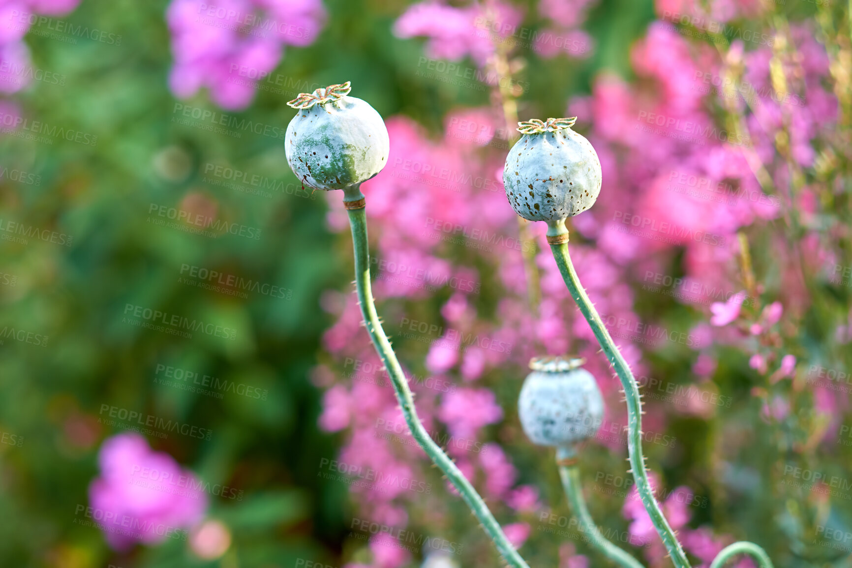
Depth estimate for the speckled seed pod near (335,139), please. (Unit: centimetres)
41.7
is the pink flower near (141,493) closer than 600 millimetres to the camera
no
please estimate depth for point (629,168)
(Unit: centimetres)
72.2
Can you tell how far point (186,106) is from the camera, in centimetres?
88.4
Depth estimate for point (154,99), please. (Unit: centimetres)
89.8
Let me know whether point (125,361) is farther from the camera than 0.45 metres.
yes
